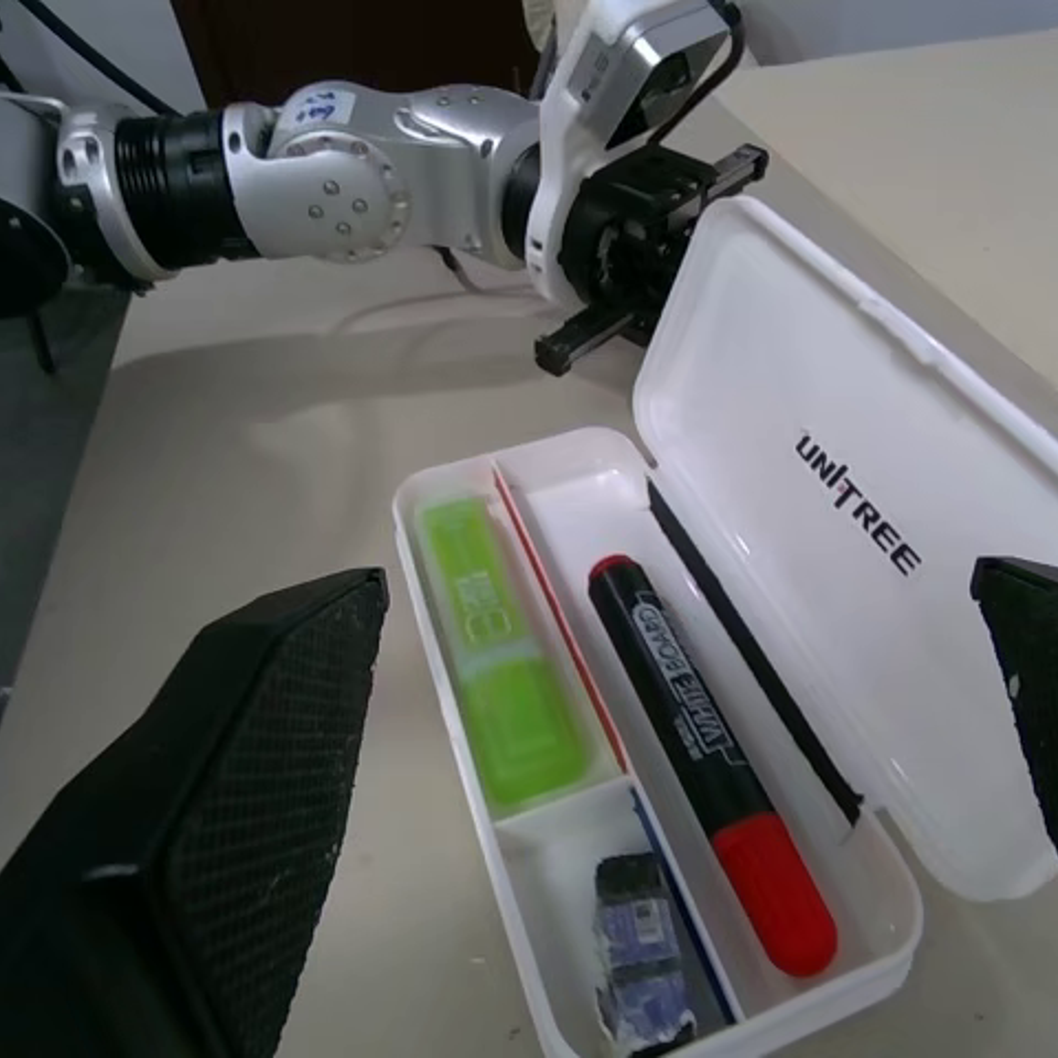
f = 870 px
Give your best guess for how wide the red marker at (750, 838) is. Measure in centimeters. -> Somewhere near 1.6 centimeters.
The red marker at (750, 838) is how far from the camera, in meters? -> Depth: 0.198 meters.
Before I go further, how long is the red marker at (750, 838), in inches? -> It measures roughly 4.8 inches.
